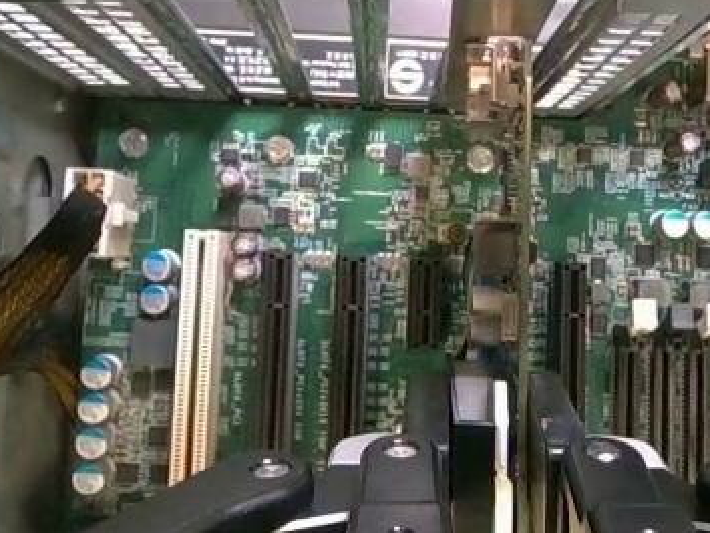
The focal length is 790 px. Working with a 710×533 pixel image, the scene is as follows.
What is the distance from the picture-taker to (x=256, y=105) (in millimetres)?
232

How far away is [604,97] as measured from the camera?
0.204m

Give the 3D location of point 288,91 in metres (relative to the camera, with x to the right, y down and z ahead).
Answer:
(-0.018, -0.048, 0.217)

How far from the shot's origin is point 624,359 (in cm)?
22.3

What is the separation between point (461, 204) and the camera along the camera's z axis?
22.9 cm

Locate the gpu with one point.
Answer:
[489, 282]

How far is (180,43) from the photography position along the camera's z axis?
17.3 centimetres

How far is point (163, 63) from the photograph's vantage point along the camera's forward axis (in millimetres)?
191

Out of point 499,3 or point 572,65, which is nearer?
point 499,3

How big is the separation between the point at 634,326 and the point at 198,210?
12.6 cm

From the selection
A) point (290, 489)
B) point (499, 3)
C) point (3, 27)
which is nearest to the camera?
point (290, 489)

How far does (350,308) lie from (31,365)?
0.081m

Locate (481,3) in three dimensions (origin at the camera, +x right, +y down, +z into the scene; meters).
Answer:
(0.023, -0.048, 0.140)

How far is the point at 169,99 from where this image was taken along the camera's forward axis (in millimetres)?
232

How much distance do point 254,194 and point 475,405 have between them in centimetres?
11.5

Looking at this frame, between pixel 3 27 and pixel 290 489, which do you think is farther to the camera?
pixel 3 27

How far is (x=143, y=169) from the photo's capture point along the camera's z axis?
0.232 metres

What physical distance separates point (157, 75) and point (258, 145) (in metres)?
0.039
